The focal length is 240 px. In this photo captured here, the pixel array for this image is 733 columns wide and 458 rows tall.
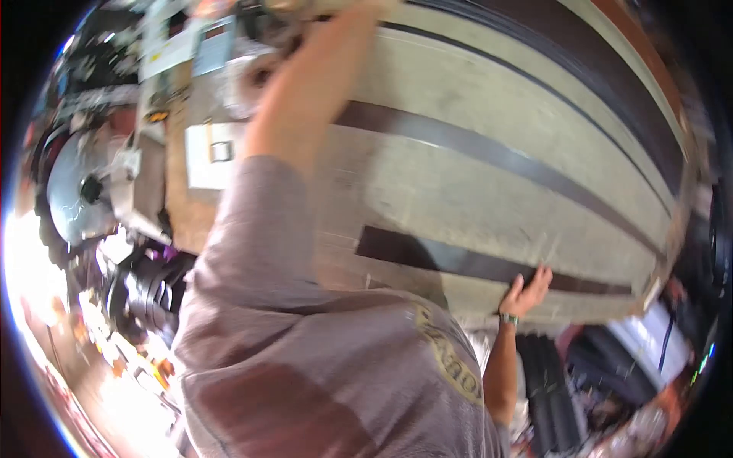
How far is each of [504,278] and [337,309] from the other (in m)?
0.452

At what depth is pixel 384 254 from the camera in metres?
0.467

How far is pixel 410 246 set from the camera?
1.506 ft

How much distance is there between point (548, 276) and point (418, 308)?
435 millimetres

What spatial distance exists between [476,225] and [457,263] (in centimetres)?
9.1

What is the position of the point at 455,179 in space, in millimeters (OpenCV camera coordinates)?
(157, -106, 401)

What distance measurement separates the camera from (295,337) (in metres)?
0.134

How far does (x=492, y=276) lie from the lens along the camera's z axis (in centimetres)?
48.2

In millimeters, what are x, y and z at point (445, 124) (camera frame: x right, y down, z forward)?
(134, -199, 362)

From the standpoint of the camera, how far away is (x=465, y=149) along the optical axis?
1.234 feet

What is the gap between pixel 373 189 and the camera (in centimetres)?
42.2

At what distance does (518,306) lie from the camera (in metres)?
0.476

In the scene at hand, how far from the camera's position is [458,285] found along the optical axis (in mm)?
501

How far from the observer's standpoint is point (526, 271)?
46.5 cm

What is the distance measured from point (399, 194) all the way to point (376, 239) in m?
0.100

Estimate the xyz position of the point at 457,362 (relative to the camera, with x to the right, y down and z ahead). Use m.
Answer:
(0.096, 0.136, 0.217)
